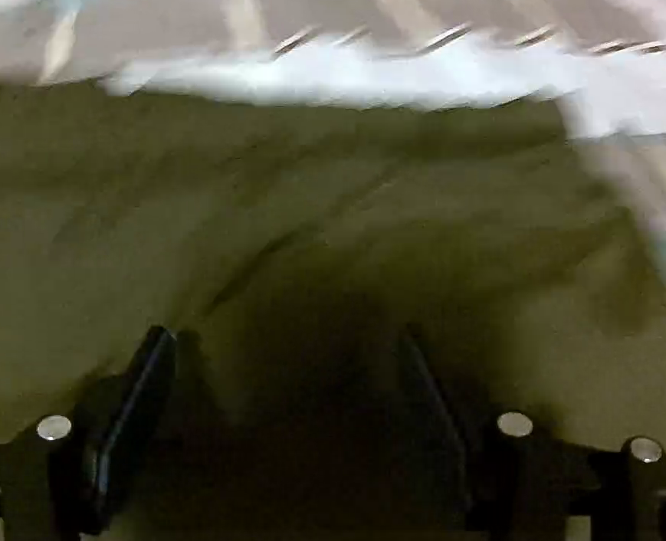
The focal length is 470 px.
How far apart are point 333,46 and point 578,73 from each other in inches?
10.51

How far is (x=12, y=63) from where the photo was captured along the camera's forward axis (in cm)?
37.1

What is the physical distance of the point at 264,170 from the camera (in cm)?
16.7

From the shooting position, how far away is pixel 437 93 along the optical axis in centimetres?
38.2

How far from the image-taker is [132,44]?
15.42 inches

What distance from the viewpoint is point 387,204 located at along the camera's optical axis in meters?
0.168

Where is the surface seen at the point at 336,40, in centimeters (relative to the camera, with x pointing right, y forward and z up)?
(0.6, 41.1, 21.7)

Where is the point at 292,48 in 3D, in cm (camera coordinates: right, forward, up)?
(-3.5, 39.9, 20.3)

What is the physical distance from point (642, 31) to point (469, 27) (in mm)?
314

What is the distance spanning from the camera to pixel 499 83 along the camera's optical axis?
39.8 cm

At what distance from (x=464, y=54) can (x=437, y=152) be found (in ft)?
0.981

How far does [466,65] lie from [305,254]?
34.6 centimetres

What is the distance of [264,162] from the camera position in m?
0.169

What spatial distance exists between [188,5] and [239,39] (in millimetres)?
99

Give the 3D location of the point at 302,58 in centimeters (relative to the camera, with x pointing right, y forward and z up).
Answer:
(-2.5, 39.2, 18.9)

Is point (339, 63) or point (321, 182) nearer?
point (321, 182)

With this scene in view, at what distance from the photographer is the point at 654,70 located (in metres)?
0.455

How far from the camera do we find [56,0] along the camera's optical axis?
17.27 inches

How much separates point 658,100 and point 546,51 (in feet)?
0.495

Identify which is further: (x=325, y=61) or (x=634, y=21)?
(x=634, y=21)

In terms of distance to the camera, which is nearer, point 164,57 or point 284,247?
point 284,247

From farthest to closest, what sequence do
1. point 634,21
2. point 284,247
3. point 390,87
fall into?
point 634,21 > point 390,87 > point 284,247

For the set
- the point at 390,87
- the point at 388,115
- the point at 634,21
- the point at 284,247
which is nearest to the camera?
the point at 284,247
